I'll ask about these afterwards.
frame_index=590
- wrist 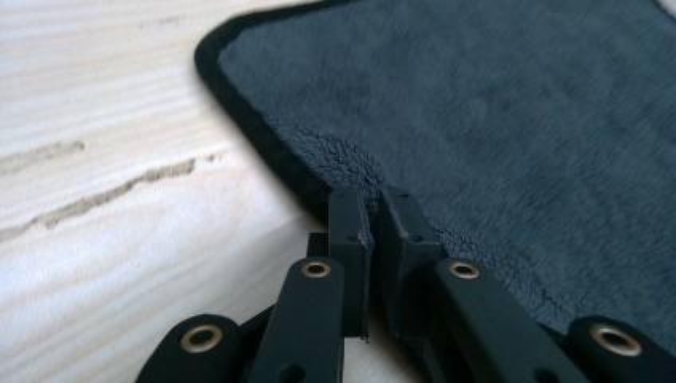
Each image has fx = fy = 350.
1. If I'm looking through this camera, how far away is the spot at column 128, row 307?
0.096 m
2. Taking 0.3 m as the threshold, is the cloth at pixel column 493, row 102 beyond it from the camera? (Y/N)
N
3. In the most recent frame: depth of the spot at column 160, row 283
0.101 m
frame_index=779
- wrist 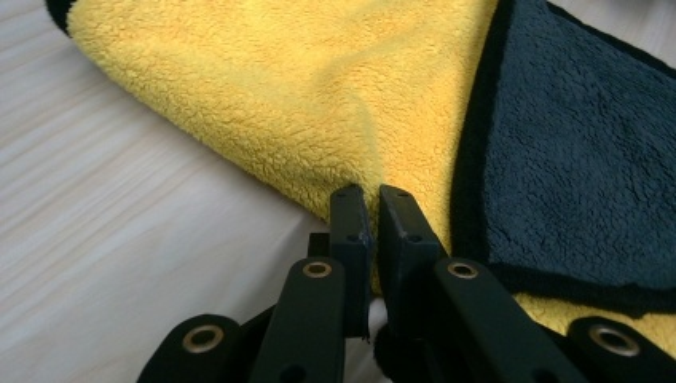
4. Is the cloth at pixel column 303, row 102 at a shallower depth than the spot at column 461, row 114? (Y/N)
Y
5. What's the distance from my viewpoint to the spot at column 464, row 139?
0.136 m
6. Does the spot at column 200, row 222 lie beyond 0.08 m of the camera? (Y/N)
Y
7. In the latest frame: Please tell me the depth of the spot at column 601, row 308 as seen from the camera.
0.100 m
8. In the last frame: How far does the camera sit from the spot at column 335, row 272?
0.067 m
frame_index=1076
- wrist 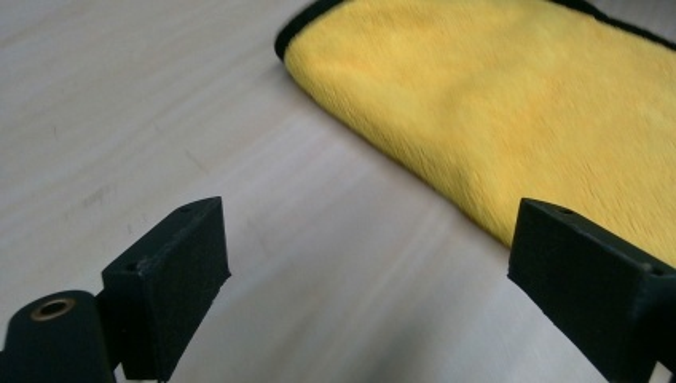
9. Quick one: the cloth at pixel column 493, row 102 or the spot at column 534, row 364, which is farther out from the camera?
the cloth at pixel column 493, row 102
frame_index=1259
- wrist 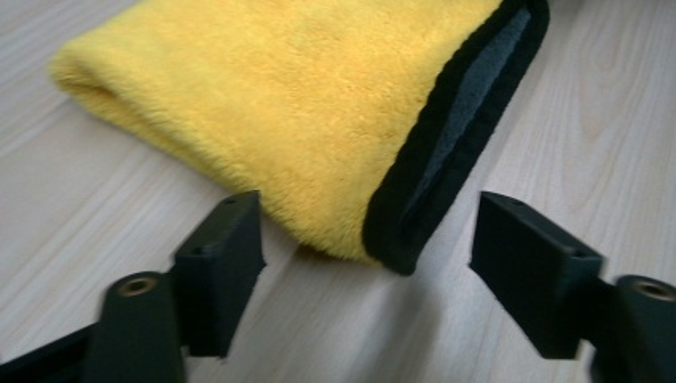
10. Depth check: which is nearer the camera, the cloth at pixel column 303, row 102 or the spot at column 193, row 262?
the spot at column 193, row 262
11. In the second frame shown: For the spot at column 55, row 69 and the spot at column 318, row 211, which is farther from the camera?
the spot at column 55, row 69
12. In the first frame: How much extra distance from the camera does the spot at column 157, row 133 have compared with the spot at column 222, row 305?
0.026 m
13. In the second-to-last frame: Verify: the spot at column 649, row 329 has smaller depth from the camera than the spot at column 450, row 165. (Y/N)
Y
